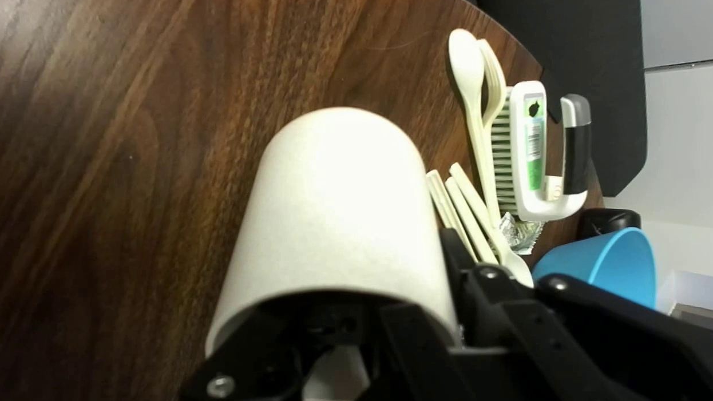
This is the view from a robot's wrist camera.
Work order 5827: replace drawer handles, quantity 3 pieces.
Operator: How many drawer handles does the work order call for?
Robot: It calls for 3 pieces.
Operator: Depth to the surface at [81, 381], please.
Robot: 17.3 centimeters
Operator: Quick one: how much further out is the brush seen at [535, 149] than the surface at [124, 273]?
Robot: 14.3 centimeters
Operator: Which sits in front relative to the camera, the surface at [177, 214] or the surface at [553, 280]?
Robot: the surface at [553, 280]
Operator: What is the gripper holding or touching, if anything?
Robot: A white cup.
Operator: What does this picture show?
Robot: A black gripper is at a white cup on a dark wooden table, with pale plastic cutlery, a white and green scrub brush and a blue cup nearby.
